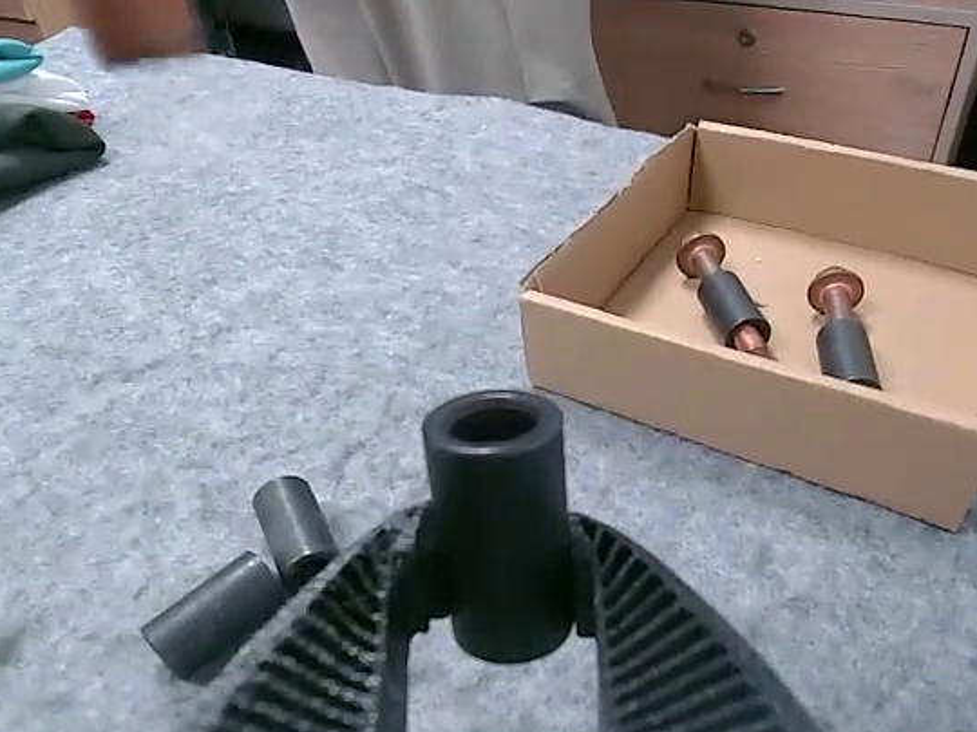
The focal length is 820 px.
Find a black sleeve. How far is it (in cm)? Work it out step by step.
Location: (496, 526)
Edge pixels: (486, 390), (506, 664)
Apparent size = sqrt((506 - 486)**2 + (664 - 390)**2) = 275 px
Physical size ~ 4.2 cm
Depth = focal length * physical size / apparent size = 820 * 4.2 / 275 = 12.5 cm
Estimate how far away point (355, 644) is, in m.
0.10
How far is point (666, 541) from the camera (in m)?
0.25
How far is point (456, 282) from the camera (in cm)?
35.2
